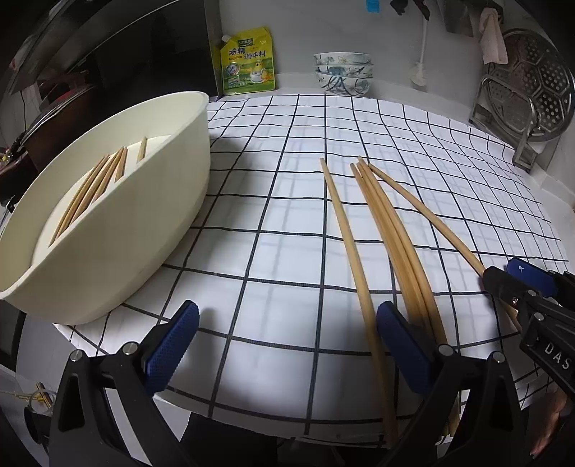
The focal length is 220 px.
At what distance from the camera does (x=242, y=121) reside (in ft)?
0.970

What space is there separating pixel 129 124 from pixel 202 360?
1.033 feet

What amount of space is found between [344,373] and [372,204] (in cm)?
12.9

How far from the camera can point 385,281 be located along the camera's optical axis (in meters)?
0.131

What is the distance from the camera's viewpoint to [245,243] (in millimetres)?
154

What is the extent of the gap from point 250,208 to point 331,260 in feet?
0.256

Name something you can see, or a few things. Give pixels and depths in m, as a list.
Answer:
- checkered cloth [288,252]: 0.148 m

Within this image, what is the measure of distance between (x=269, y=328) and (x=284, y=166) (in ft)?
0.514

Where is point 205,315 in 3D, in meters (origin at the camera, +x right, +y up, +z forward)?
(-0.048, -0.044, 0.119)

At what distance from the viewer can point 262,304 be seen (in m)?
0.124

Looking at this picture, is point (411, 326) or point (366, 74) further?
point (366, 74)

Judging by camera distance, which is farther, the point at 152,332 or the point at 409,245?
the point at 409,245

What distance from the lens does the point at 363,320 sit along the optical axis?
0.115m

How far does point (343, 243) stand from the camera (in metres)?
0.150

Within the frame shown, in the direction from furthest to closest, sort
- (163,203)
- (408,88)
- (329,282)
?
(408,88) → (329,282) → (163,203)

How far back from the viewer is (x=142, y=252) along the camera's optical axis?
10.9 centimetres

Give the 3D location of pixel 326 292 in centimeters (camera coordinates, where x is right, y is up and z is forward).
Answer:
(2.3, -3.1, 12.8)

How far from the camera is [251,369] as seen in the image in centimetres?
9.9
